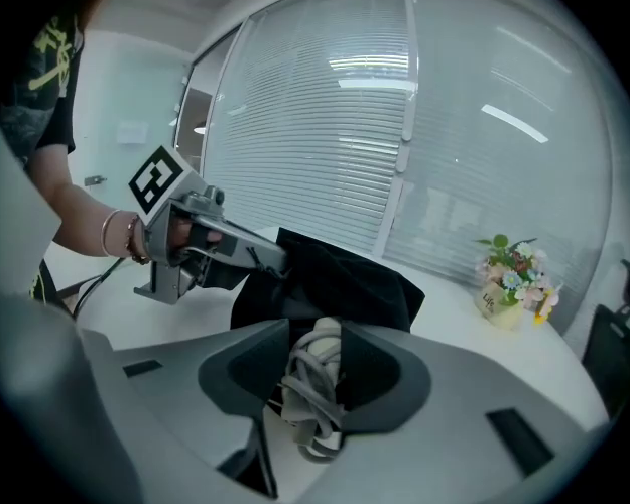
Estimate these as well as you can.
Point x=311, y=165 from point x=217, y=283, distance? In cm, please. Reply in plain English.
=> The estimated distance from point x=217, y=283 to point x=311, y=165 is 49.7 cm.
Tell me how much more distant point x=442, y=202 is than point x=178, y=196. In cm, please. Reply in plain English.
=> The offset in depth of point x=442, y=202 relative to point x=178, y=196 is 24.8 cm.
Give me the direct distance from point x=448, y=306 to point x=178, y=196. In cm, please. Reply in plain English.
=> Point x=448, y=306 and point x=178, y=196 are 49.1 cm apart.
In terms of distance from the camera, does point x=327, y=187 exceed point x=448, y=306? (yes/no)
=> yes
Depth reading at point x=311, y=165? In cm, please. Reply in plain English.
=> Point x=311, y=165 has a depth from the camera of 50.4 cm.
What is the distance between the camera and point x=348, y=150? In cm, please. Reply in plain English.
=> The distance from the camera to point x=348, y=150 is 43.7 cm.
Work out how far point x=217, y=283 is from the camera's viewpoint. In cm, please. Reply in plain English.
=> The z-distance from the camera to point x=217, y=283 is 17.3 cm.
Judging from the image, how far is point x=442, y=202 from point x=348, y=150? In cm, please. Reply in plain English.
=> A string stretched from point x=442, y=202 to point x=348, y=150 would measure 33.3 cm.
